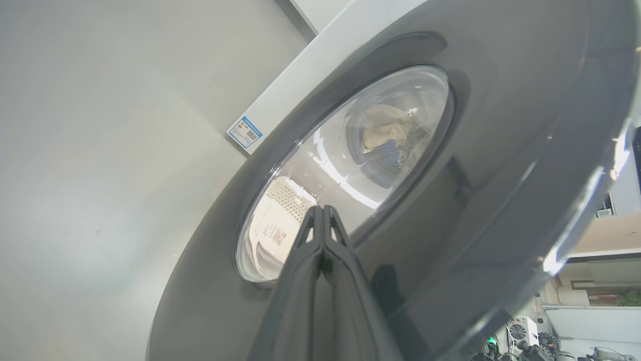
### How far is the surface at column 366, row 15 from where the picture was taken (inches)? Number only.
14.9

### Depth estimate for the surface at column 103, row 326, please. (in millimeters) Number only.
445

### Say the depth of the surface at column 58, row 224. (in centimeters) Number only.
45.0

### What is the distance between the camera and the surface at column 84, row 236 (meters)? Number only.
0.470

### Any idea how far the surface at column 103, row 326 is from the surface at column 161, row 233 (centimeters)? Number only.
19.7

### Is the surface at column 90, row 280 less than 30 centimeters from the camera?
no

